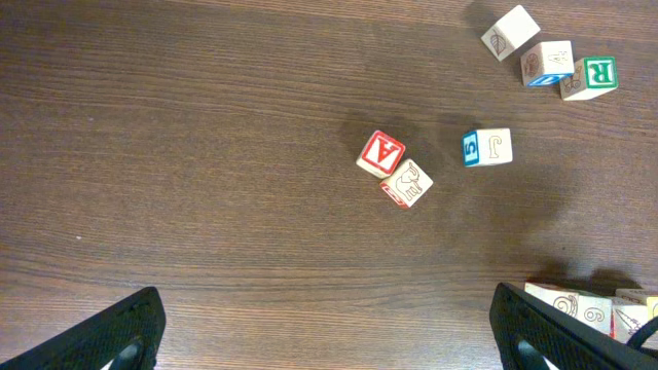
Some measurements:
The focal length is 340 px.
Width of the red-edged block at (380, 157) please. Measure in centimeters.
3.1
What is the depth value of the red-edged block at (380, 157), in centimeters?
28.6
